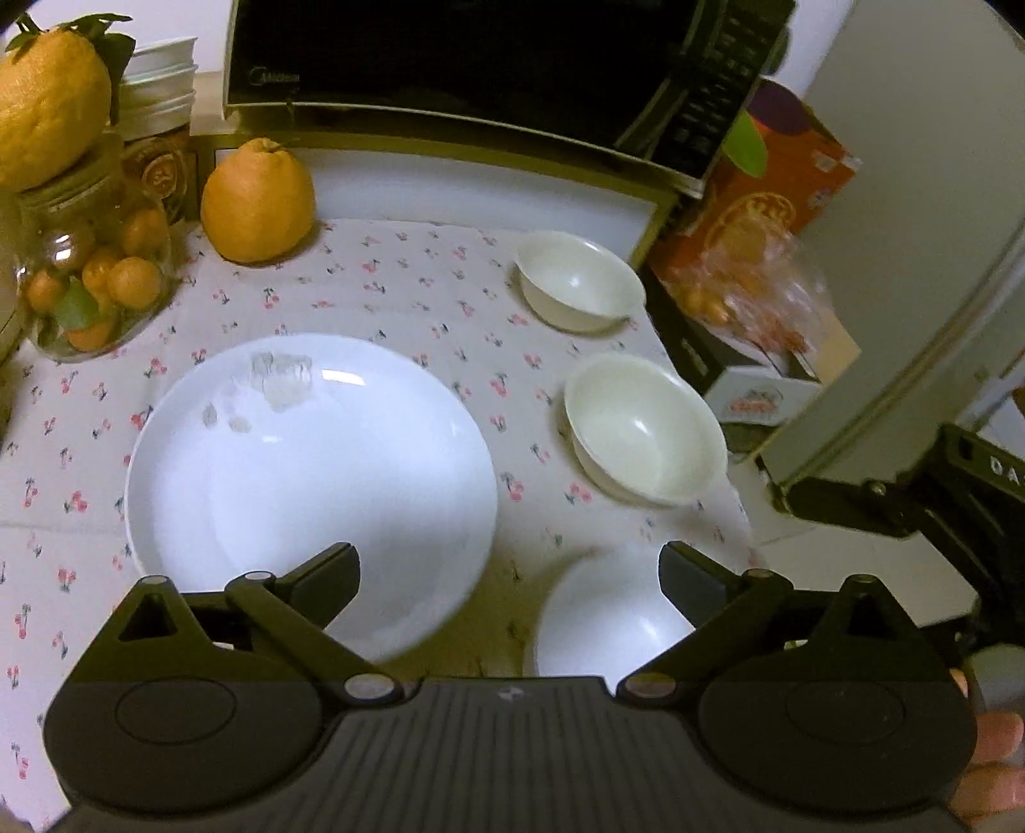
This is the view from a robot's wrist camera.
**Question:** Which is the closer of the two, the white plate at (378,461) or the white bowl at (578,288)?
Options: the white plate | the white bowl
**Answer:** the white plate

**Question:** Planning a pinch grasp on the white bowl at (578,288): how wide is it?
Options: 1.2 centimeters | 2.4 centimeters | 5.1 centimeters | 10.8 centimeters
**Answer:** 10.8 centimeters

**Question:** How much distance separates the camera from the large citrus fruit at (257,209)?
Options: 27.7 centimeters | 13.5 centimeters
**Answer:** 27.7 centimeters

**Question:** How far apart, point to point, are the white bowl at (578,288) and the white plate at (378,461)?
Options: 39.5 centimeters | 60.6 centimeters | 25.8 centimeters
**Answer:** 25.8 centimeters

